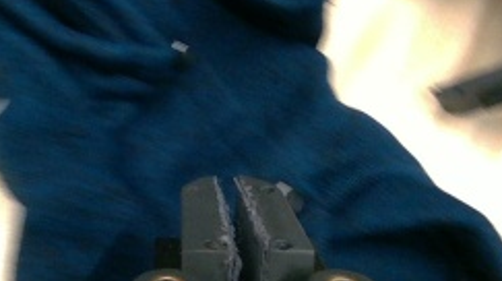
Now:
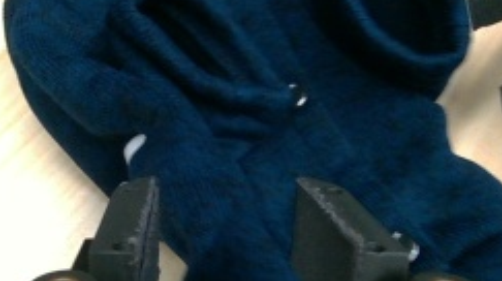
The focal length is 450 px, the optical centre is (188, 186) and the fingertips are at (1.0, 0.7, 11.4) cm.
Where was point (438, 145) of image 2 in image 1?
[322, 94]
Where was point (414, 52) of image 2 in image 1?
[290, 2]
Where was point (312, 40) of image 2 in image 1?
out of view
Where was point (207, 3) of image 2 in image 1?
out of view
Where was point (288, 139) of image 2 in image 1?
[172, 97]
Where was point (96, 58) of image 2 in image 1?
out of view
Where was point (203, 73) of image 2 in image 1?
[68, 30]
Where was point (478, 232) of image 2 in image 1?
[359, 178]
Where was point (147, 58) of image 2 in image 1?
[2, 16]
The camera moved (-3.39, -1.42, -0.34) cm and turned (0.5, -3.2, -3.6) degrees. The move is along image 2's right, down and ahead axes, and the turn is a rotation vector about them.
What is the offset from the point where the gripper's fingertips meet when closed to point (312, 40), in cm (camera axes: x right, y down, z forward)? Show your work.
Same point in image 1: out of view, so can't triangulate
Estimated depth ~ 20.9 cm
Right of the camera = (x - centre x) * depth / focal length = (312 - 188) * 20.9 / 450 = 5.8 cm
Down from the camera = (y - centre y) * depth / focal length = (40 - 186) * 20.9 / 450 = -6.8 cm
Offset = (right, down, depth) - fingertips = (5.8, -6.8, 20.9) - (1.0, 0.7, 11.4) = (4.8, -7.5, 9.5) cm
Between the fingers? no
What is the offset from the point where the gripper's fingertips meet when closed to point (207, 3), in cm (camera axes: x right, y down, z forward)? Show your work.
Same point in image 1: out of view, so can't triangulate
Estimated depth ~ 17.8 cm
Right of the camera = (x - centre x) * depth / focal length = (207 - 188) * 17.8 / 450 = 0.8 cm
Down from the camera = (y - centre y) * depth / focal length = (3 - 186) * 17.8 / 450 = -7.2 cm
Offset = (right, down, depth) - fingertips = (0.8, -7.2, 17.8) - (1.0, 0.7, 11.4) = (-0.2, -7.9, 6.4) cm
Between the fingers? no
